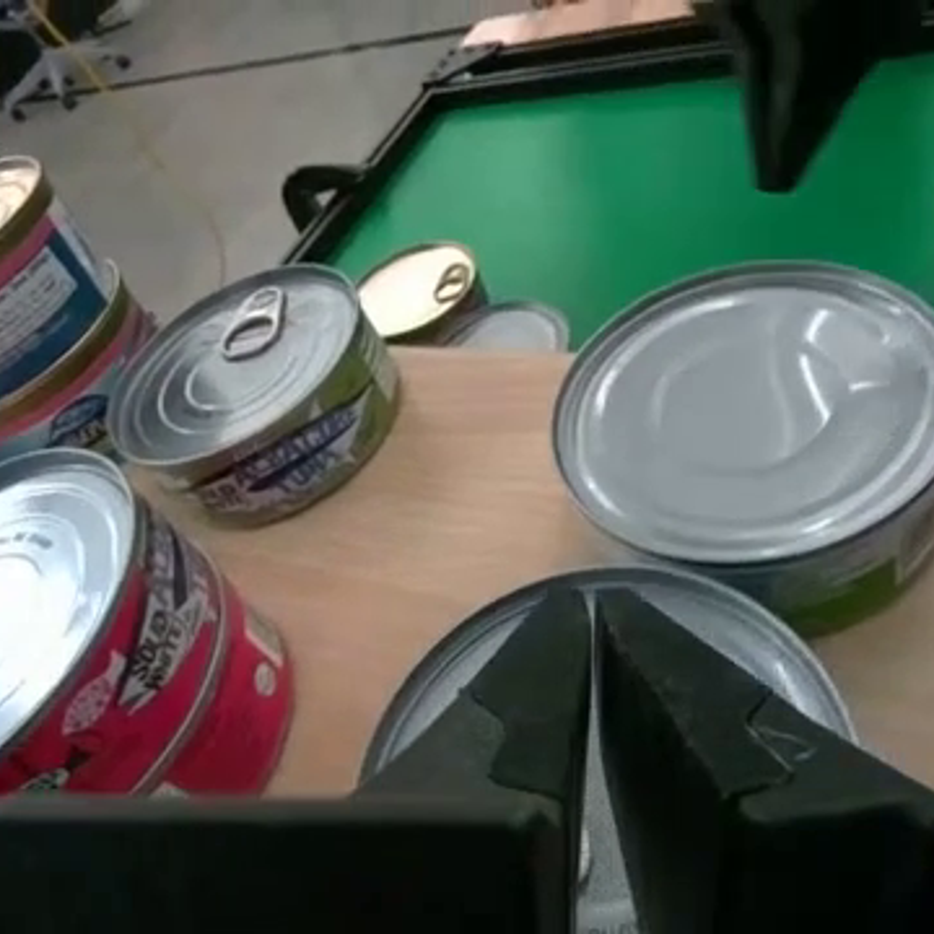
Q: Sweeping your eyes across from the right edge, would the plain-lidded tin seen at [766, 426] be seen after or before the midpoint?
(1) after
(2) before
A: 2
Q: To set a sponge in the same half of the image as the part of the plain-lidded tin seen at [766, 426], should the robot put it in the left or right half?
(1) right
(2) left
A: 1
